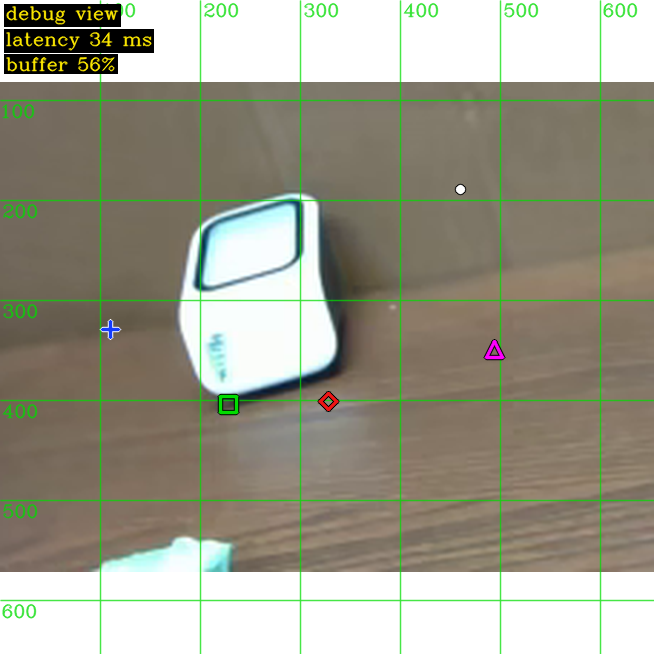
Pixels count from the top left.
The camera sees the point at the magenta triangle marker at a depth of 55 cm.
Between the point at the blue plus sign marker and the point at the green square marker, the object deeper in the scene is the point at the blue plus sign marker.
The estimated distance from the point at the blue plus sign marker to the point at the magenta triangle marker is 38 cm.
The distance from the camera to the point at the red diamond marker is 56 cm.
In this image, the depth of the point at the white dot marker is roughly 64 cm.
